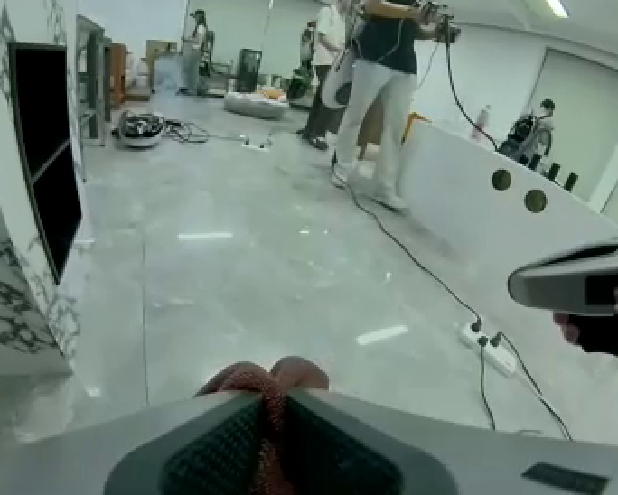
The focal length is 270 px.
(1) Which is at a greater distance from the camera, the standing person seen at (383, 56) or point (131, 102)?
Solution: point (131, 102)
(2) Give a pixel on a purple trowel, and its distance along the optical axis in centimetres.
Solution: can't see any purple trowel
